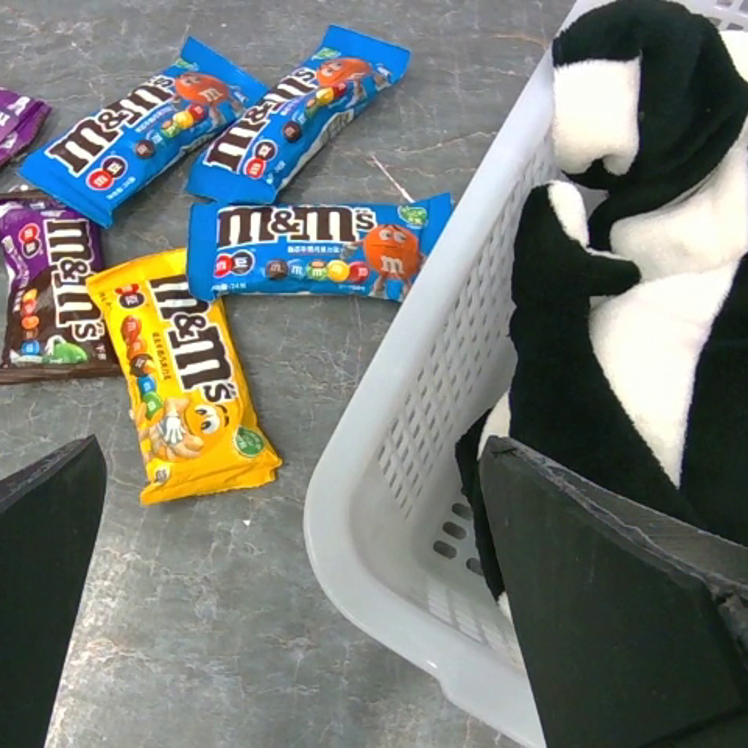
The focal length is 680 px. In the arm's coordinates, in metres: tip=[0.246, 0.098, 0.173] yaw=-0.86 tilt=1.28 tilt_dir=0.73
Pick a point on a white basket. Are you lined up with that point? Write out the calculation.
White basket: at (385, 599)
Spot straight below the gripper: (304, 507)
Gap right in the picture ≈ 0.024 m
Gap up in the picture ≈ -0.027 m
Picture right, in the arm's axes = (cos(yaw), sin(yaw)) = (cos(-0.86), sin(-0.86)) = (0.652, -0.758)
Picture up, in the arm's axes = (-sin(yaw), cos(yaw)) = (0.758, 0.652)
Move = gap right · picture right + gap up · picture up = 0.024 · (0.652, -0.758) + (-0.027) · (0.758, 0.652) = (-0.005, -0.036) m
Goal = tip + move = (0.246, 0.098) + (-0.005, -0.036) = (0.241, 0.062) m
Distance to move = √((-0.005)² + (-0.036)²) = 0.036 m
Lined up (within 0.02 m)? 0.036 ≥ 0.02, so no
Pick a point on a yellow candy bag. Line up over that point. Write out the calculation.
Yellow candy bag: at (206, 451)
Spot straight below the gripper: (304, 507)
Gap right in the picture ≈ -0.047 m
Gap up in the picture ≈ 0.042 m
Picture right, in the arm's axes = (cos(yaw), sin(yaw)) = (cos(-0.86), sin(-0.86)) = (0.652, -0.758)
Picture up, in the arm's axes = (-sin(yaw), cos(yaw)) = (0.758, 0.652)
Move = gap right · picture right + gap up · picture up = -0.047 · (0.652, -0.758) + 0.042 · (0.758, 0.652) = (0.001, 0.063) m
Goal = tip + move = (0.246, 0.098) + (0.001, 0.063) = (0.247, 0.161) m
Distance to move = √(0.001² + 0.063²) = 0.063 m
Lined up already (within 0.02 m)? 0.063 ≥ 0.02, so no
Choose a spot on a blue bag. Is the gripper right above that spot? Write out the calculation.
Blue bag: at (253, 159)
Spot straight below the gripper: (304, 507)
Gap right in the picture ≈ -0.030 m
Gap up in the picture ≈ 0.197 m
Picture right, in the arm's axes = (cos(yaw), sin(yaw)) = (cos(-0.86), sin(-0.86)) = (0.652, -0.758)
Picture up, in the arm's axes = (-sin(yaw), cos(yaw)) = (0.758, 0.652)
Move = gap right · picture right + gap up · picture up = -0.030 · (0.652, -0.758) + 0.197 · (0.758, 0.652) = (0.130, 0.151) m
Goal = tip + move = (0.246, 0.098) + (0.130, 0.151) = (0.376, 0.249) m
Distance to move = √(0.130² + 0.151²) = 0.199 m
Lined up (within 0.02 m)? 0.199 ≥ 0.02, so no
